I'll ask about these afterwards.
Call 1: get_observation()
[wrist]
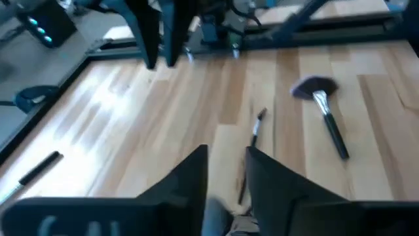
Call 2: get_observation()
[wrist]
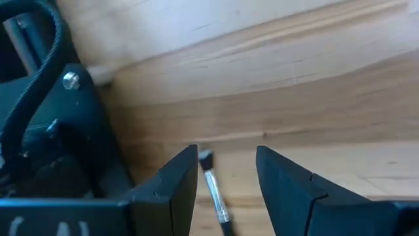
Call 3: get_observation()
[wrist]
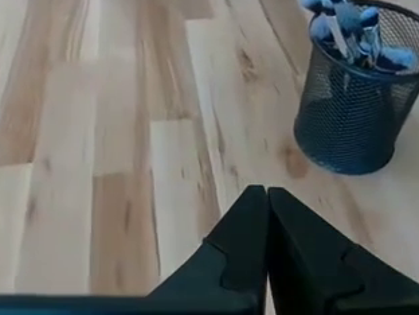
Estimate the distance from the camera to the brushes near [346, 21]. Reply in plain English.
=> The range from the camera to the brushes near [346, 21] is 10.2 in.
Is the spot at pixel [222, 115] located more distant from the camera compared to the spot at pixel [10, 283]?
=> Yes.
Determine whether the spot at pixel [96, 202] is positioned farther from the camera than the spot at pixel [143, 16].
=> No.
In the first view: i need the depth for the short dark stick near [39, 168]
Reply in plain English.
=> The distance between the lens and the short dark stick near [39, 168] is 14.5 in.
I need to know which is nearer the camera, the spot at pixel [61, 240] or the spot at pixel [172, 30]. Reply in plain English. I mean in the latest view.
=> Between the spot at pixel [61, 240] and the spot at pixel [172, 30], the lens is nearest to the spot at pixel [61, 240].
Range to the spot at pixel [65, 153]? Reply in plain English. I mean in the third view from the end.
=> Looking through the camera, the spot at pixel [65, 153] is about 15.2 in away.
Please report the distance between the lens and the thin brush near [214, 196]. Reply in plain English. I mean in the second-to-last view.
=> Looking through the camera, the thin brush near [214, 196] is about 5.6 in away.
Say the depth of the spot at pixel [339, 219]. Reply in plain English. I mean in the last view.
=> The picture puts the spot at pixel [339, 219] at a depth of 11.9 in.
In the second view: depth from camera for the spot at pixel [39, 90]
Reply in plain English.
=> The z-distance from the camera to the spot at pixel [39, 90] is 3.8 in.
